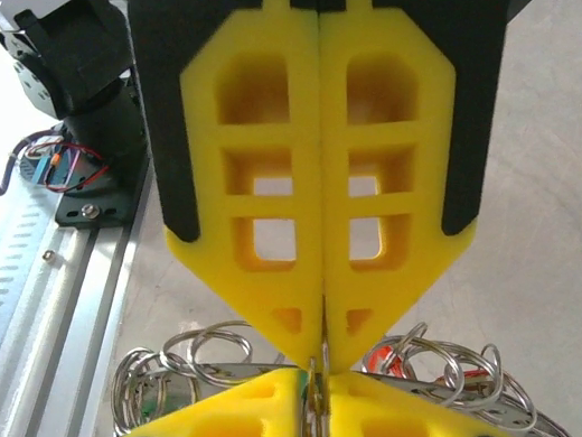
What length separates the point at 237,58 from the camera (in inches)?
2.40

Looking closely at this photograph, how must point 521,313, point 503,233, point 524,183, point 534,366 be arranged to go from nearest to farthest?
point 534,366, point 521,313, point 503,233, point 524,183

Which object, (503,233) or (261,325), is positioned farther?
(503,233)

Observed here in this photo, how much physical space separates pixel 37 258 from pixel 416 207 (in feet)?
1.272

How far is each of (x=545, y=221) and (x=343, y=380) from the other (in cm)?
31.8

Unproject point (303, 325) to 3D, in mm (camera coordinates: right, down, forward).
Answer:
(2, 19, 77)

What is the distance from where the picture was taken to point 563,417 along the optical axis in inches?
10.07

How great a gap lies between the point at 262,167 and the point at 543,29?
20.93 inches

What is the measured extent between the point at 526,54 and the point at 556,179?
0.566ft

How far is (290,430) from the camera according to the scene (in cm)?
6.7

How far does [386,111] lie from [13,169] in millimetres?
474

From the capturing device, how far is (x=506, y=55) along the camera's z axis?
45.7cm

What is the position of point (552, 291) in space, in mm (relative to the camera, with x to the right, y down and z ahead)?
(185, 52, 302)

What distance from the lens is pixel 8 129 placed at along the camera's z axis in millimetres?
483

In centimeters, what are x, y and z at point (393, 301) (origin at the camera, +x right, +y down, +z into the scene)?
(1.8, 1.4, 7.4)

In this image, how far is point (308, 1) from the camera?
5.8cm

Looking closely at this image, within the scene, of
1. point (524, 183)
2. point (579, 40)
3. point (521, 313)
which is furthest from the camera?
point (579, 40)

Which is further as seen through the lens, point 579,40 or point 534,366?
point 579,40

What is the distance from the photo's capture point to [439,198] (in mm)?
68

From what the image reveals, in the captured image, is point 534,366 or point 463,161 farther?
point 534,366

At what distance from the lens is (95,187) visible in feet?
1.319

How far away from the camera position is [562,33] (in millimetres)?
469

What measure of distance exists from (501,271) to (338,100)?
299 millimetres
